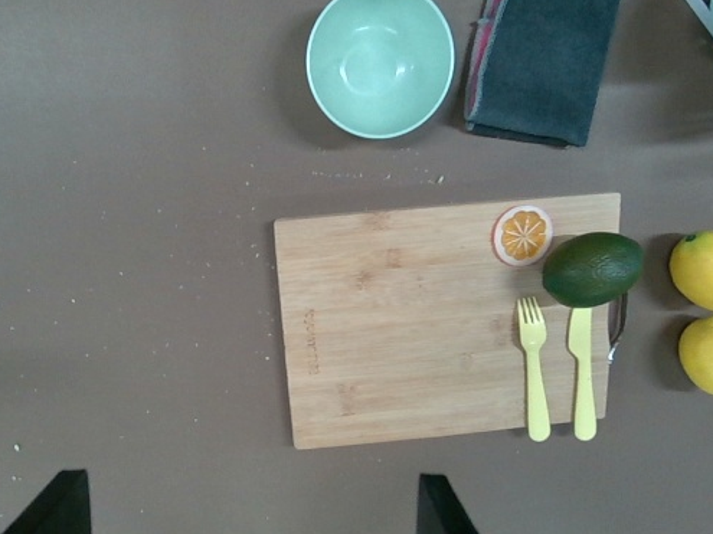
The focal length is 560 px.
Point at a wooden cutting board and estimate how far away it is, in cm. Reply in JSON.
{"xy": [408, 326], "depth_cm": 54.4}
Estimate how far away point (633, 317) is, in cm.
56.5
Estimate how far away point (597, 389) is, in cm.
57.1
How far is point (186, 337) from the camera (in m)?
0.551
